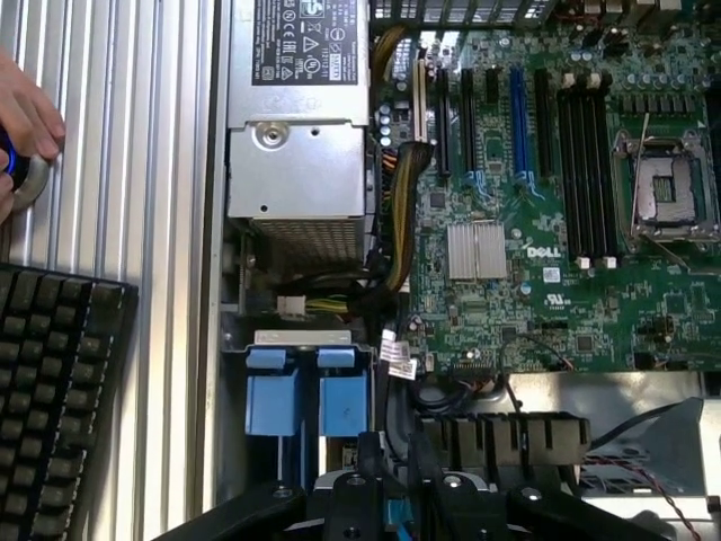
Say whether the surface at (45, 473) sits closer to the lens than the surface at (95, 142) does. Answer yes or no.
Yes.
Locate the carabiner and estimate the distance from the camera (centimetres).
Not in this picture.
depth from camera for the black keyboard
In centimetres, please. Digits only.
32.0
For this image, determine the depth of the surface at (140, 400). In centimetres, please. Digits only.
35.6
